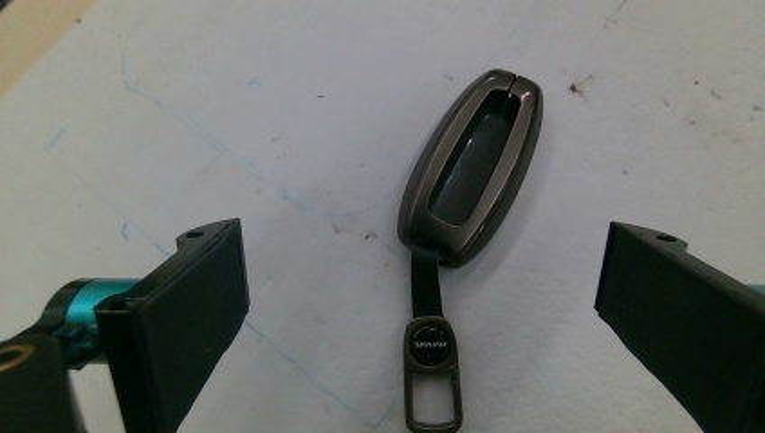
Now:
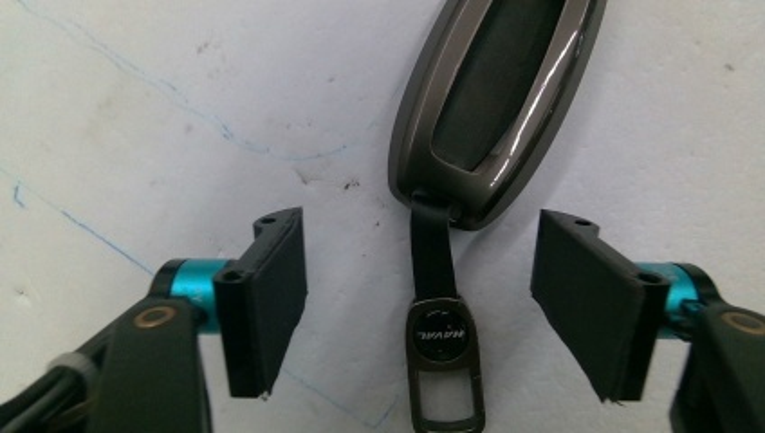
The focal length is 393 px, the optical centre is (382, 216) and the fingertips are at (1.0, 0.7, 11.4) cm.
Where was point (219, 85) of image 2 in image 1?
[283, 164]
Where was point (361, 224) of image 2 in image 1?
[376, 264]
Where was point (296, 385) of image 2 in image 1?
[315, 388]
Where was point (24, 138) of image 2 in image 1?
[139, 190]
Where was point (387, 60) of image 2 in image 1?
[400, 155]
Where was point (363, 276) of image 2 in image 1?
[374, 303]
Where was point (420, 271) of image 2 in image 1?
[417, 298]
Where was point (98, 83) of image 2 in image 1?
[199, 158]
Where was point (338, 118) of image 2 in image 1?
[364, 190]
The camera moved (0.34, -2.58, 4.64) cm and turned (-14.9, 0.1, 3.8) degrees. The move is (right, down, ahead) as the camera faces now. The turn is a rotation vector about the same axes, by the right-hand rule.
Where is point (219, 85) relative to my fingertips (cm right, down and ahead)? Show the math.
In image 1: (283, 164)
Lens distortion: small
Without the rotation = (283, 164) rotated by (14.9, -0.1, -3.8) degrees = (268, 61)
Disparity in x = 268 - 219 = 49 px
Pixels from centre = 268 - 382 = -114 px
Depth = (focal length * move right - pixels from centre * move ahead) / disparity = (393 * 0.34 - (-114) * 4.64) / 49 = (133.62 - (-528.96)) / 49 = 662.58 / 49 = 13.5 cm
Right of the camera = (x - centre x) * depth / focal length = (219 - 382) * 13.5 / 393 = -5.6 cm
Down from the camera = (y - centre y) * depth / focal length = (85 - 216) * 13.5 / 393 = -4.5 cm
From the fingertips = (right, down, depth) - fingertips = (-5.6, -4.5, 13.5) - (1.0, 0.7, 11.4) = (-6.6, -5.2, 2.1) cm
Between the fingers? no
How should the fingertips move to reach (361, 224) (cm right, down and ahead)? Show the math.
In image 1: (376, 264)
Lens distortion: small
Without the rotation = (376, 264) rotated by (14.9, -0.1, -3.8) degrees = (375, 162)
Disparity in y = 162 - 224 = -62 px
Pixels from centre = 162 - 216 = -54 px
Depth = (focal length * move down - pixels from centre * move ahead) / disparity = (393 * (-2.58) - (-54) * 4.64) / (-62) = (-1013.94 - (-250.56)) / (-62) = -763.38 / (-62) = 12.3 cm
Right of the camera = (x - centre x) * depth / focal length = (361 - 382) * 12.3 / 393 = -0.7 cm
Down from the camera = (y - centre y) * depth / focal length = (224 - 216) * 12.3 / 393 = 0.3 cm
From the fingertips = (right, down, depth) - fingertips = (-0.7, 0.3, 12.3) - (1.0, 0.7, 11.4) = (-1.7, -0.4, 0.9) cm
Between the fingers? maybe
